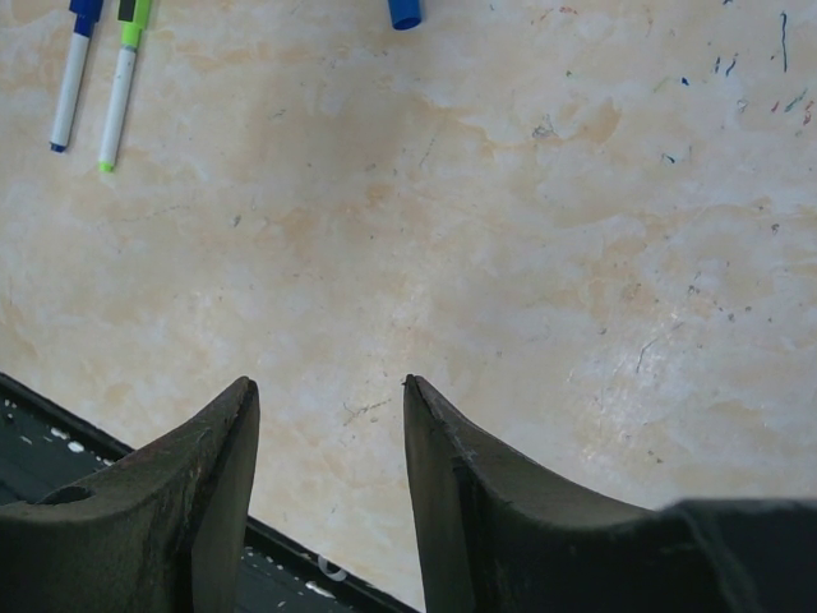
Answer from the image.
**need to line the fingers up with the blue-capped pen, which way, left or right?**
left

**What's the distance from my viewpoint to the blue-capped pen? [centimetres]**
33.1 centimetres

